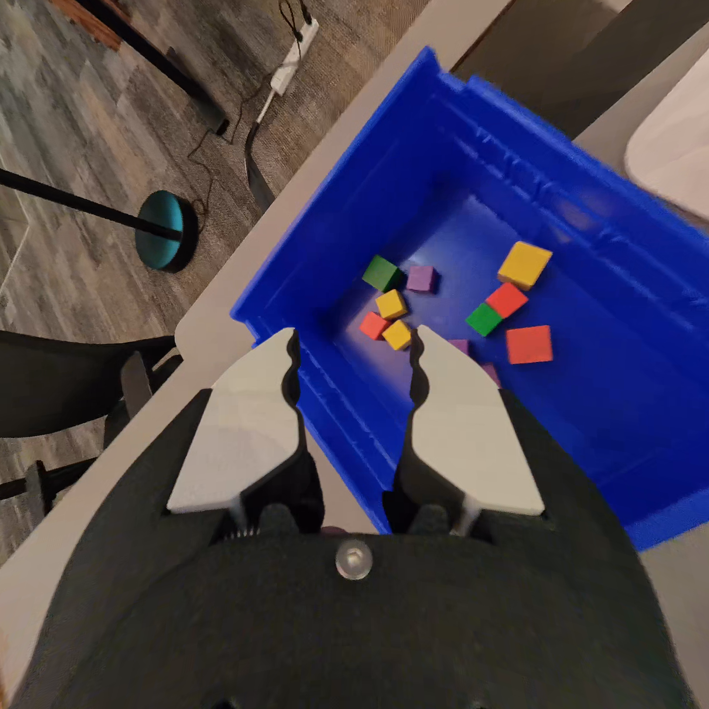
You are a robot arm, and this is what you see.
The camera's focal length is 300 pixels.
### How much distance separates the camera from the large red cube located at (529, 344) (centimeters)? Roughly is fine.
21

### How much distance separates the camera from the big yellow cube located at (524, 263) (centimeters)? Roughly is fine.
21

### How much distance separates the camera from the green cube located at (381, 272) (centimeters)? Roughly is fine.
26

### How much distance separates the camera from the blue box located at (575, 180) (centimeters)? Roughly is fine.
15

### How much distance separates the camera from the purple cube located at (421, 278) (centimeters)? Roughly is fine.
25

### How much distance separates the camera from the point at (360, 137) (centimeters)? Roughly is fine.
18

